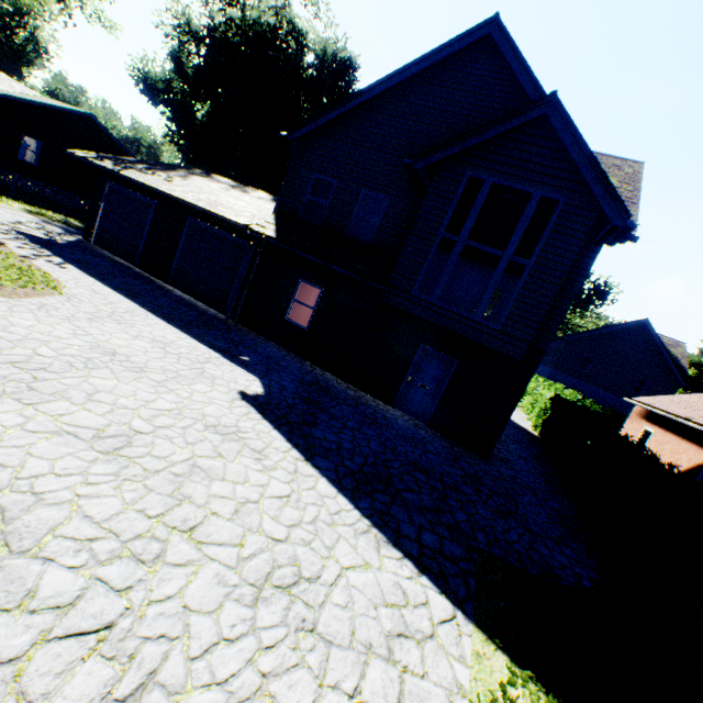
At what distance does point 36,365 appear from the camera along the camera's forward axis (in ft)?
17.9

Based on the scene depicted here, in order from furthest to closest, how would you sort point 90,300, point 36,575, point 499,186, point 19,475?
point 499,186 → point 90,300 → point 19,475 → point 36,575

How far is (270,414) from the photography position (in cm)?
721

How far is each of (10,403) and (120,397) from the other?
1307mm

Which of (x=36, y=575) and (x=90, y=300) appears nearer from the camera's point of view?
(x=36, y=575)

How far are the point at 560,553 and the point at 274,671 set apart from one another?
6.16 metres

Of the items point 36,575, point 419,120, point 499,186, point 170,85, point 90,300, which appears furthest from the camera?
point 170,85

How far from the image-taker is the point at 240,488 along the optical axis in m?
4.71

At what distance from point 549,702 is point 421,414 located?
25.4ft

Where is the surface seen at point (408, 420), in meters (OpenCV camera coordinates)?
(1.74, 2.11, 10.78)

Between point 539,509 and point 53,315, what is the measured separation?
1169 cm

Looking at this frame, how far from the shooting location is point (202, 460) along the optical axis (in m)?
4.93

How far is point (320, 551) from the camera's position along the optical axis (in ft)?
13.9

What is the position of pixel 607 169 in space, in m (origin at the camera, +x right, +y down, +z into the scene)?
(8.86, -6.28, 12.14)

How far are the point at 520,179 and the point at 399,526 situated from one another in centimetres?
859

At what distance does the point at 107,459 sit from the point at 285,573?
2.51 metres

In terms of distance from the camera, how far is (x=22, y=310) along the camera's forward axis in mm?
7043

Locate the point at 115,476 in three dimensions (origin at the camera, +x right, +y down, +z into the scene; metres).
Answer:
(-2.70, 1.43, 4.03)

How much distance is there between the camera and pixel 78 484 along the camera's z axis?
3.71m

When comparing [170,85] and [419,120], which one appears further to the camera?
[170,85]

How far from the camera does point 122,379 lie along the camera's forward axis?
6.11 metres

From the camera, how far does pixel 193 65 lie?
31.4m

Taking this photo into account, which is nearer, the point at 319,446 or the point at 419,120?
the point at 319,446
